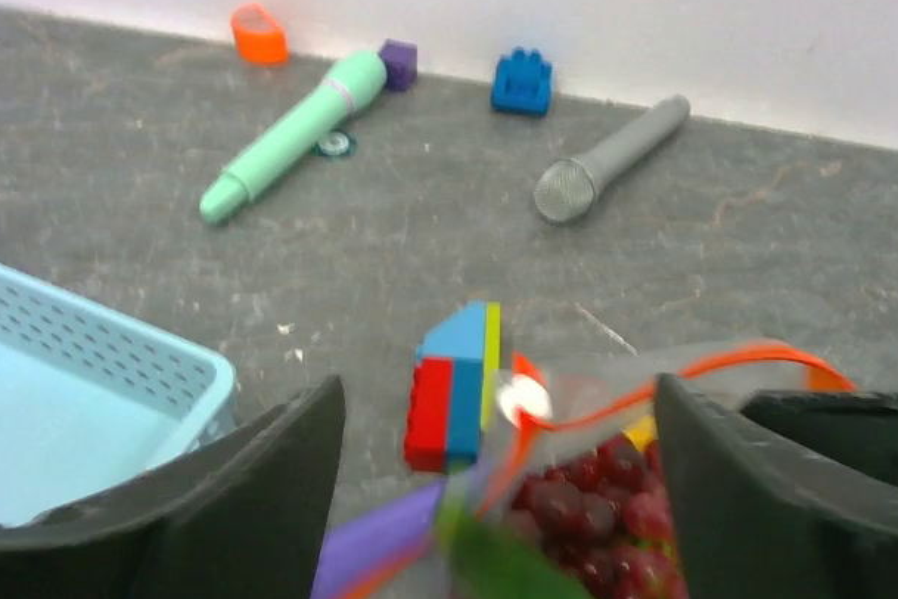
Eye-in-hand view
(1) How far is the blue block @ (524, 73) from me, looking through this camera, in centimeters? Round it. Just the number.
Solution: 63
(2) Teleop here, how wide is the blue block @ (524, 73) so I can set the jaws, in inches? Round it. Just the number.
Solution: 2
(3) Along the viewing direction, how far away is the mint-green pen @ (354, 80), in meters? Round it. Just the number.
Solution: 0.57
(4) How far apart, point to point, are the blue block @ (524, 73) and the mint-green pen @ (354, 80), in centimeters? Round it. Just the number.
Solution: 16
